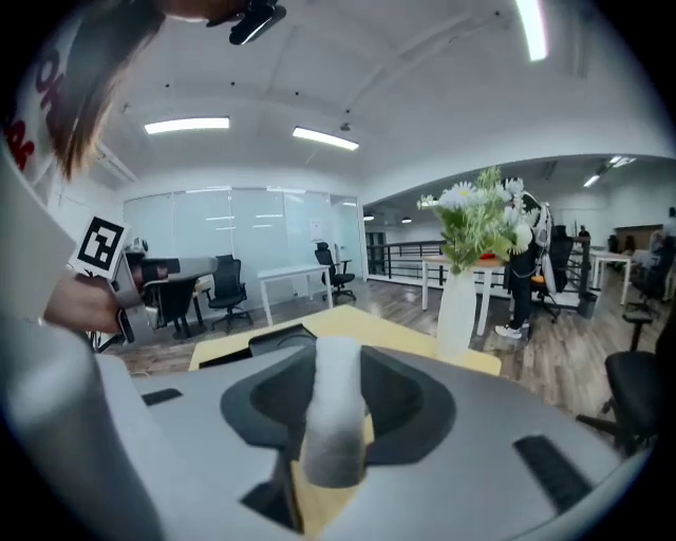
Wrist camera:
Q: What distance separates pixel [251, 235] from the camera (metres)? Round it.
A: Approximately 2.68 metres.
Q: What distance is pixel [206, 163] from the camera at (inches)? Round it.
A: Approximately 83 inches.
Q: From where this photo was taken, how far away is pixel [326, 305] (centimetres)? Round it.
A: Approximately 264 centimetres.
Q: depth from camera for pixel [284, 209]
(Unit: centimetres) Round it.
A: Approximately 298 centimetres.
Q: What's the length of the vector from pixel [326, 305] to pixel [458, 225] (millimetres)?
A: Approximately 2553 millimetres.
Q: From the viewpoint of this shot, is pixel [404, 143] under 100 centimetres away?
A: No.
